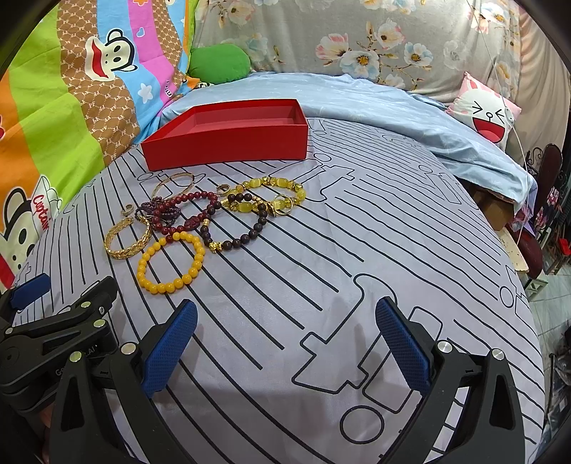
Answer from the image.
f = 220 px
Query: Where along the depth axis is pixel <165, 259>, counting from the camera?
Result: 17 centimetres
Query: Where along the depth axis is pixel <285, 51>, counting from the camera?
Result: 88 centimetres
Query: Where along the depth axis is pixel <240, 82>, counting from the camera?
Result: 81 centimetres
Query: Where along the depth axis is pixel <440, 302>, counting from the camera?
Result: 14 centimetres
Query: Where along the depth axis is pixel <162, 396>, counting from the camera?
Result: 9 centimetres
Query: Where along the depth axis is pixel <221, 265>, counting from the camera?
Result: 17 centimetres
